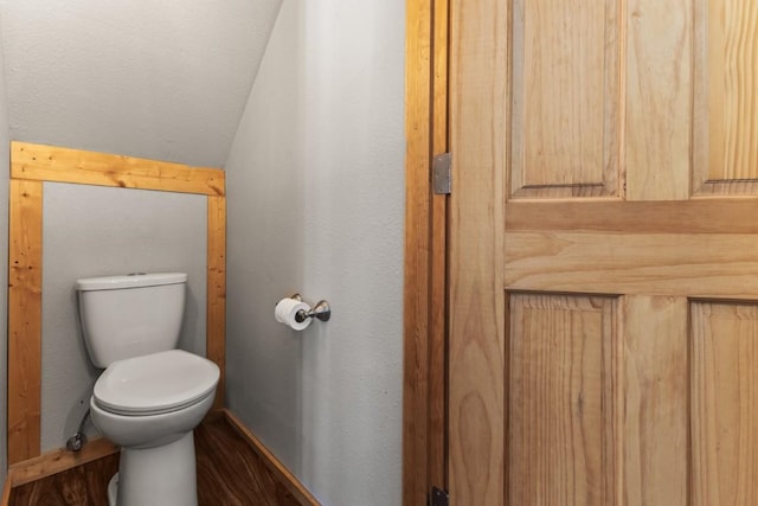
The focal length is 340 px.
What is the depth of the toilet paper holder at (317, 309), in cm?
110.7
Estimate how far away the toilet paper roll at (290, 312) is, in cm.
111.3
